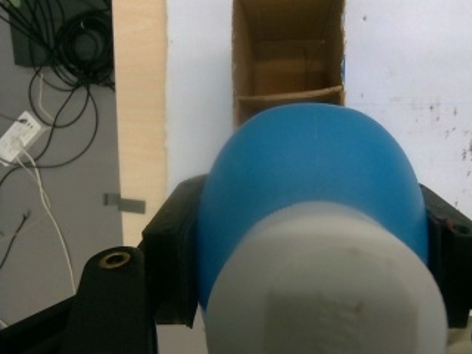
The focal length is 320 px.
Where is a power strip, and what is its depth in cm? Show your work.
Location: (24, 132)
Endpoints: (9, 130), (26, 148)
Apparent size = sqrt((26 - 9)**2 + (148 - 130)**2) = 25 px
Real size ~ 9.6 cm
Distance = focal length * real size / apparent size = 320 * 9.6 / 25 = 122.9 cm
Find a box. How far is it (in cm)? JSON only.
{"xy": [286, 31], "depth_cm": 40.5}
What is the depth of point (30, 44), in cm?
115.4
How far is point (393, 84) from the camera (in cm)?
43.2
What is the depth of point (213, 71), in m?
0.460
